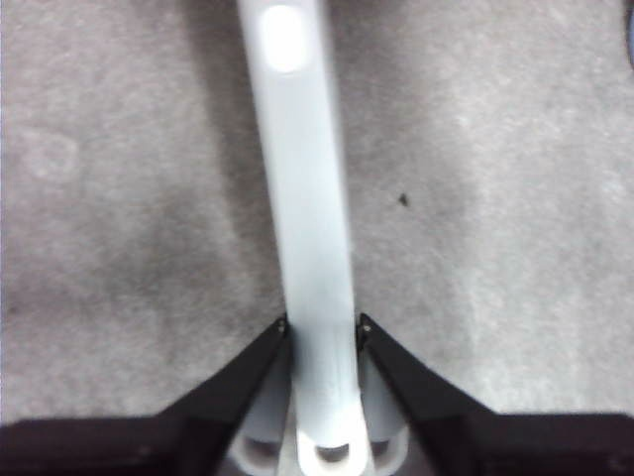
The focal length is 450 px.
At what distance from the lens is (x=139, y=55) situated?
12.9cm

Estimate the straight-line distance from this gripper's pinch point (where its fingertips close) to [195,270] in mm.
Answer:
42

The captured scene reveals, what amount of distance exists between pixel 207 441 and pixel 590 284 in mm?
125

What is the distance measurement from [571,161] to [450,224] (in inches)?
1.63

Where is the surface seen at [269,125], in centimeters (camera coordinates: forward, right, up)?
(11.0, -1.3, 2.8)

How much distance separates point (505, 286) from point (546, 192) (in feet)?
0.101

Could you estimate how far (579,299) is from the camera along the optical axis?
0.140 meters

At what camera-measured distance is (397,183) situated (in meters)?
0.135

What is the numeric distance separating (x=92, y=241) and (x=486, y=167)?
4.67 inches

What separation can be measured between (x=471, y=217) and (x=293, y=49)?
2.80 inches

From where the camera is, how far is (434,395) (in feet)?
0.280

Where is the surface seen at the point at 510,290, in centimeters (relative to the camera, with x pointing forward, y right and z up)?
(13.9, 5.7, -1.6)

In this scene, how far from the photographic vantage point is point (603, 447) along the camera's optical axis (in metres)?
0.053

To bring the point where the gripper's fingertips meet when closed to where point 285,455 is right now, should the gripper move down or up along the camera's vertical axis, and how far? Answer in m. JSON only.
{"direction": "down", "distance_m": 0.039}

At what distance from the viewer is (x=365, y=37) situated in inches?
5.22

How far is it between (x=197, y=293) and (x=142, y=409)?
1.51 inches

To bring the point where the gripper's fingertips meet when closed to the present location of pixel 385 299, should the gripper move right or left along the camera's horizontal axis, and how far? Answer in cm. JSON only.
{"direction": "right", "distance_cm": 1.9}

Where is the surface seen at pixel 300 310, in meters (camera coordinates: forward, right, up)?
(0.116, -0.006, -0.019)

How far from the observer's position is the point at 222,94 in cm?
13.1

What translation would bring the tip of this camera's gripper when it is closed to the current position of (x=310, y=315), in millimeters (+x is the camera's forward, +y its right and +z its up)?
(-17, -4, 7)

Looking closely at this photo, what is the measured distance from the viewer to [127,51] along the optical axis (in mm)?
129

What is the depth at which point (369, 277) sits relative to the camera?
0.447 feet
